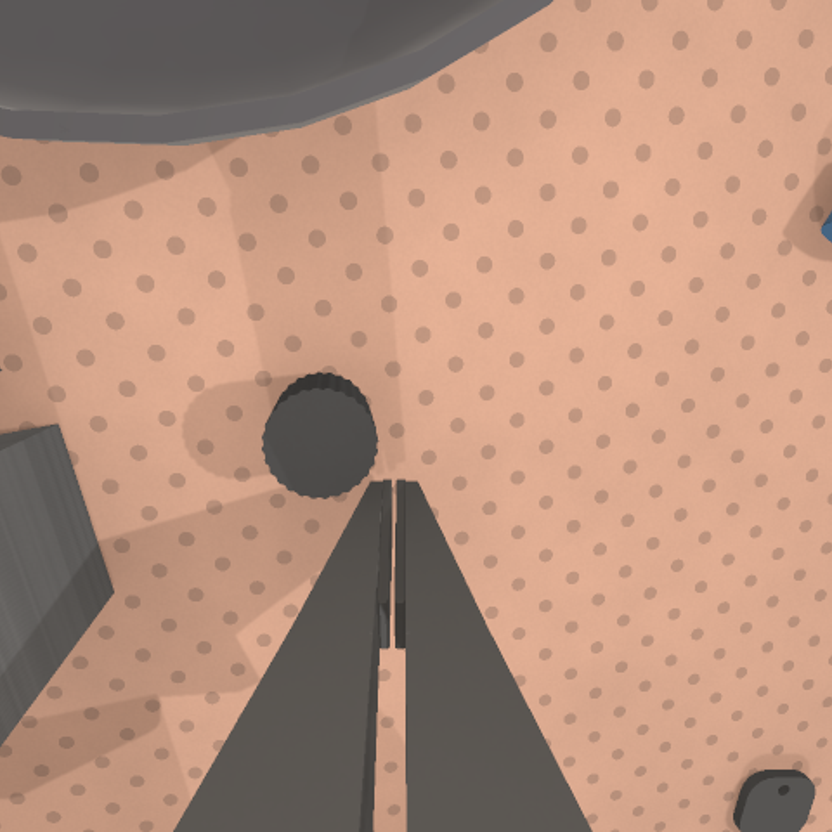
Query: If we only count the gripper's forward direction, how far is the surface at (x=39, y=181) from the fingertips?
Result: 0.02 m
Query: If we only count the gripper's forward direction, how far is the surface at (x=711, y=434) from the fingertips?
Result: 0.02 m
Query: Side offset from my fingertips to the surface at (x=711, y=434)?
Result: Right by 0.08 m
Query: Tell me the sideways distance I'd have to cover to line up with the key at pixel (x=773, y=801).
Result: Right by 0.12 m
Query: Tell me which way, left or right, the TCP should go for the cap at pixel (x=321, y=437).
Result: Left
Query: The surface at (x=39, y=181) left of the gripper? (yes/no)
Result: Yes
